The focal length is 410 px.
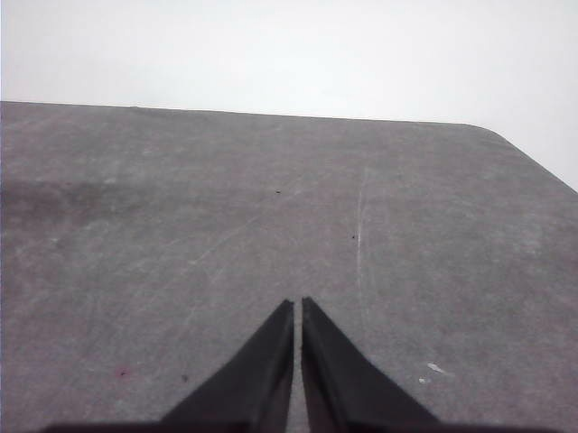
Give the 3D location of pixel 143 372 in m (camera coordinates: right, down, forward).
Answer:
(-0.092, 0.094, 0.246)

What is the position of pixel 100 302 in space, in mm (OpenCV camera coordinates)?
(-140, 62, 293)

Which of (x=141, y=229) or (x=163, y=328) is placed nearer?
(x=163, y=328)

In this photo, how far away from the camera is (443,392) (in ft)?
0.81

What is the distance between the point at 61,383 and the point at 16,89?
62.3cm

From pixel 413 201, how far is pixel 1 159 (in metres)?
0.48

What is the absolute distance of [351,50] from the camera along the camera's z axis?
65.3 centimetres

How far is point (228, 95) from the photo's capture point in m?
0.69

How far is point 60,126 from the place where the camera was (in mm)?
586

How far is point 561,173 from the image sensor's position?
29.94 inches

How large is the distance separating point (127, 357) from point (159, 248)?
0.12 meters

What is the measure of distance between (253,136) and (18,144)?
302 millimetres

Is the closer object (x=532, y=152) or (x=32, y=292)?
(x=32, y=292)

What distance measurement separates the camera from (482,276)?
35.1 cm

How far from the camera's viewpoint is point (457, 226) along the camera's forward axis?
0.42 metres

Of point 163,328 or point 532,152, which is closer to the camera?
point 163,328

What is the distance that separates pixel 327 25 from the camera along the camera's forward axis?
25.00 inches

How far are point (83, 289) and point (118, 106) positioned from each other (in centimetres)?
46.9

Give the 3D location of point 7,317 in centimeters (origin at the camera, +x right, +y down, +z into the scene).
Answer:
(-19.4, 6.8, 27.5)

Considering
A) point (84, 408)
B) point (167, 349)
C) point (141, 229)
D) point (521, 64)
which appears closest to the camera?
point (84, 408)

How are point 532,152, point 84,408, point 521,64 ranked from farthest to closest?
1. point 532,152
2. point 521,64
3. point 84,408

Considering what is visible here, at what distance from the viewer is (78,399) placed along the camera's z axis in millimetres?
228

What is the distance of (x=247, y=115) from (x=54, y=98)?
0.32 m
